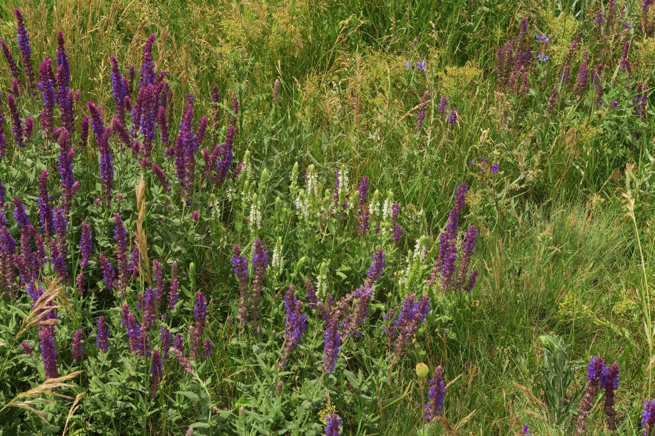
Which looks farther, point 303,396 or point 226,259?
point 226,259

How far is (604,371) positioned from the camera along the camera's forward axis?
237 centimetres

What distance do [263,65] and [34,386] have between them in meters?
2.98

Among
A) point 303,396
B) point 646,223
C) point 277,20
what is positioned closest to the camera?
point 303,396

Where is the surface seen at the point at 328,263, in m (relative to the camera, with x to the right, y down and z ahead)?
(0.01, 0.22, 3.05)

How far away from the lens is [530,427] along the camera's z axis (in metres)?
2.64

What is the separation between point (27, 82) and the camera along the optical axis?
3.67 meters

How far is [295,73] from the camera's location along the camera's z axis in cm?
495

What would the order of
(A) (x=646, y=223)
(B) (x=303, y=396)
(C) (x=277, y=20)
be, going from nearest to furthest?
1. (B) (x=303, y=396)
2. (A) (x=646, y=223)
3. (C) (x=277, y=20)

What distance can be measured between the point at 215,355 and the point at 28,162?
1540 mm

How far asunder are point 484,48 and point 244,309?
12.0ft

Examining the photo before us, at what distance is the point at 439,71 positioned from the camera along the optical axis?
427 centimetres

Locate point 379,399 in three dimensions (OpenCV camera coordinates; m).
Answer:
(0.20, 0.71, 2.43)

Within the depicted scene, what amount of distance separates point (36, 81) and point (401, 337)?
2.91m

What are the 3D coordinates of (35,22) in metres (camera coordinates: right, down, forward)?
(-2.19, -1.46, 4.66)

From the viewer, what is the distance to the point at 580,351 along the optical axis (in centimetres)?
309

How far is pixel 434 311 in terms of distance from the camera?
9.79 ft

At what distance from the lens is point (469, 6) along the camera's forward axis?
5.33 meters

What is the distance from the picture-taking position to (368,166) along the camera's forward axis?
160 inches

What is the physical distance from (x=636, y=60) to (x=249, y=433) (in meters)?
4.18

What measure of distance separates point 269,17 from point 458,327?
10.3 ft

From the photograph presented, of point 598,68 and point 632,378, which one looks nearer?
point 632,378
